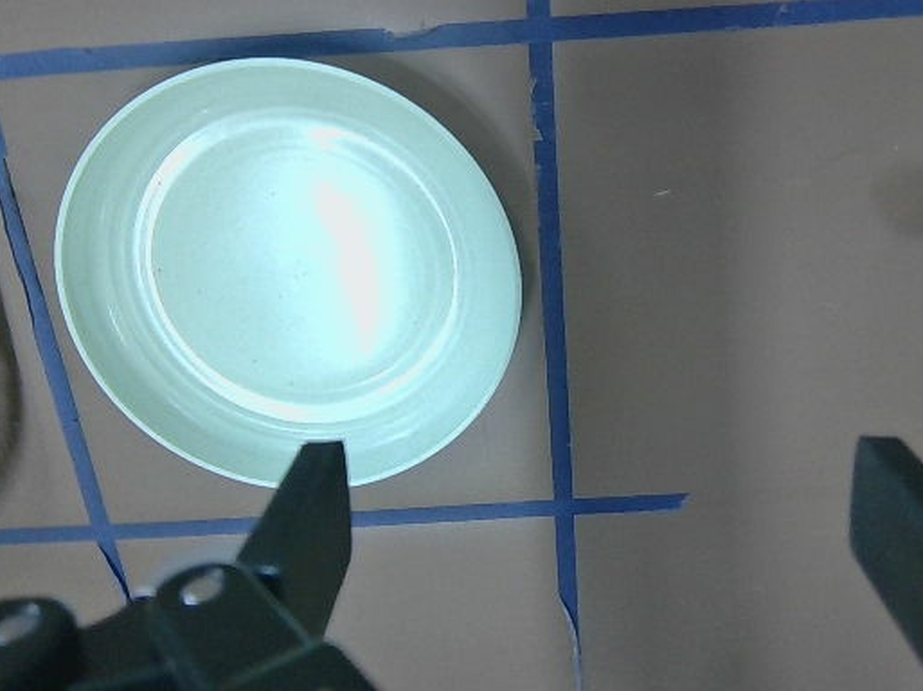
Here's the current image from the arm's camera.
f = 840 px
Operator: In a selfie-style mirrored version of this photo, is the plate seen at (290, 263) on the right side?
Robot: yes
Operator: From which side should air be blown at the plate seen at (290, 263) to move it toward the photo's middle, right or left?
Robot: left
